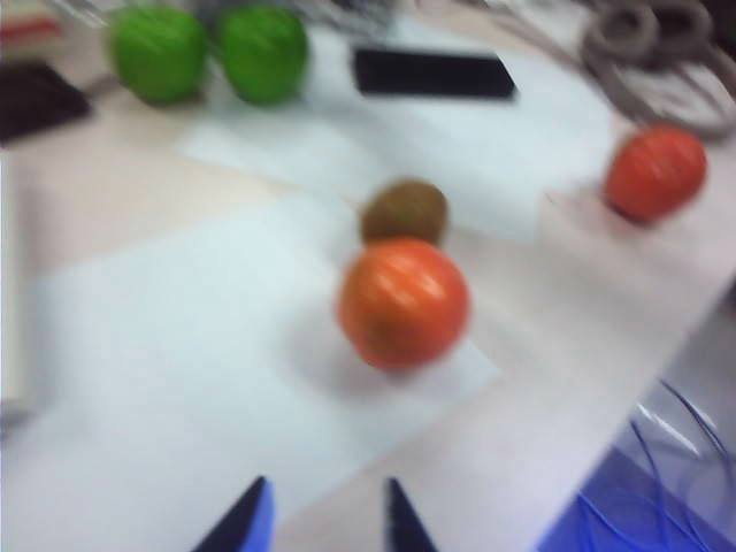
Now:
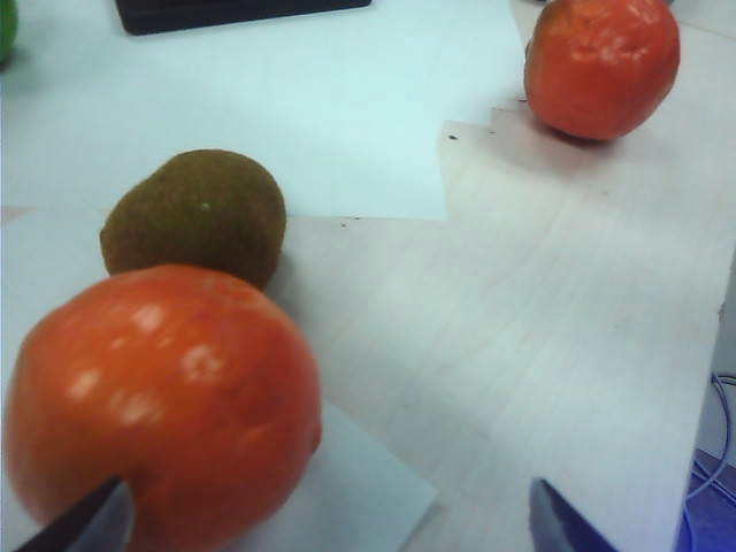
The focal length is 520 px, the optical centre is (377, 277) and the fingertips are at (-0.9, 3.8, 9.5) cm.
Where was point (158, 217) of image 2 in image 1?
[396, 211]
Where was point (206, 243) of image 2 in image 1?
[416, 228]
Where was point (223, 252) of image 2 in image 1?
[423, 235]
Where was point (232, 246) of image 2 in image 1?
[427, 233]
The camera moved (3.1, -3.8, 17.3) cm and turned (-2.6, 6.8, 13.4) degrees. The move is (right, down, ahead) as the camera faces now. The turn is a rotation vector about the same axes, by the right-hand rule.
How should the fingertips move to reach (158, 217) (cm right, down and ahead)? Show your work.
In image 1: (396, 211)
Lens distortion: small
With the camera's turn undone = (396, 211) rotated by (2.6, -6.8, -13.4) degrees = (316, 191)
Shift in x = 316 - 158 = 158 px
Pixels from centre = 316 - 377 = -61 px
Depth = (focal length * move right - pixels from centre * move ahead) / shift = (520 * 3.1 - (-61) * 17.3) / 158 = (1612 - (-1055.3)) / 158 = 2667.3 / 158 = 16.9 cm
Right of the camera = (x - centre x) * depth / focal length = (158 - 377) * 16.9 / 520 = -7.1 cm
Down from the camera = (y - centre y) * depth / focal length = (217 - 277) * 16.9 / 520 = -1.9 cm
Offset = (right, down, depth) - fingertips = (-7.1, -1.9, 16.9) - (-0.9, 3.8, 9.5) = (-6.2, -5.7, 7.4) cm
Between the fingers? no
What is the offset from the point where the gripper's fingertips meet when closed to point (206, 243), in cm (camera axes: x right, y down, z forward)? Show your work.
In image 1: (416, 228)
Lens distortion: small
With the camera's turn undone = (416, 228) rotated by (2.6, -6.8, -13.4) degrees = (340, 204)
Shift in x = 340 - 206 = 134 px
Pixels from centre = 340 - 377 = -37 px
Depth = (focal length * move right - pixels from centre * move ahead) / shift = (520 * 3.1 - (-37) * 17.3) / 134 = (1612 - (-640.1)) / 134 = 2252.1 / 134 = 16.8 cm
Right of the camera = (x - centre x) * depth / focal length = (206 - 377) * 16.8 / 520 = -5.5 cm
Down from the camera = (y - centre y) * depth / focal length = (243 - 277) * 16.8 / 520 = -1.1 cm
Offset = (right, down, depth) - fingertips = (-5.5, -1.1, 16.8) - (-0.9, 3.8, 9.5) = (-4.6, -4.9, 7.3) cm
Between the fingers? no
